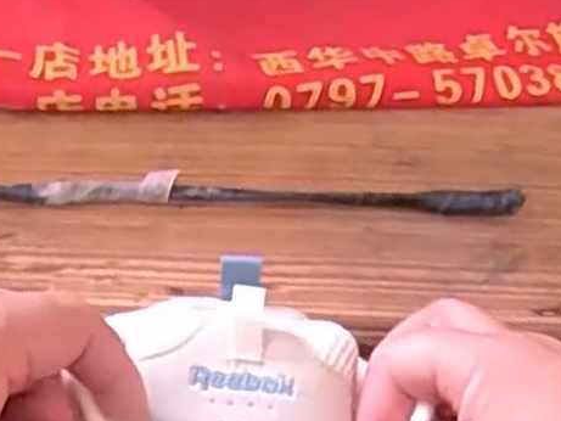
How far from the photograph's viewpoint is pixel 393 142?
17.50 inches

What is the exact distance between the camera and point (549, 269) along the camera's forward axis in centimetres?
41.3

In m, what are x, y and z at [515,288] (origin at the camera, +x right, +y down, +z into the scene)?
(0.098, 0.033, 0.406)

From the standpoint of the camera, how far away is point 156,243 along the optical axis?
401mm

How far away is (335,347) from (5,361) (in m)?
0.117

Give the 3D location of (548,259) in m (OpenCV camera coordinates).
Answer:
(0.114, 0.021, 0.416)

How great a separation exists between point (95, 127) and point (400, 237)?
0.474 feet

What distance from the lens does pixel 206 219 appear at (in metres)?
0.407

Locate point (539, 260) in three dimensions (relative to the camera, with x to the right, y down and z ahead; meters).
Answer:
(0.110, 0.021, 0.415)

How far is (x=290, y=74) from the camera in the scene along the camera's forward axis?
44.6cm

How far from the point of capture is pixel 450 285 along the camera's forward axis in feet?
1.328

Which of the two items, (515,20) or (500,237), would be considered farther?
(515,20)

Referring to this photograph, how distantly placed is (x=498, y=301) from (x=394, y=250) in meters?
0.047

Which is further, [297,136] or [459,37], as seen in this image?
[459,37]

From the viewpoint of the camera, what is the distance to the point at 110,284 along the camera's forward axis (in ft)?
1.275

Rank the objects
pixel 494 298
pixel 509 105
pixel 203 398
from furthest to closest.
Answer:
pixel 509 105, pixel 494 298, pixel 203 398

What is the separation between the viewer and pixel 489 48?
0.481 meters

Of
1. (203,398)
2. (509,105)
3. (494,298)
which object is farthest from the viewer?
(509,105)

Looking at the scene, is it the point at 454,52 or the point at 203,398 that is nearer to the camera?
the point at 203,398

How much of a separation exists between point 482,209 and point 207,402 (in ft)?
0.534

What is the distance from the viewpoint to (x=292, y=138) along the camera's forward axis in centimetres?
43.8

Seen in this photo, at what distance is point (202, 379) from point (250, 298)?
0.031m

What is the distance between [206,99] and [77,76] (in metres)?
0.059
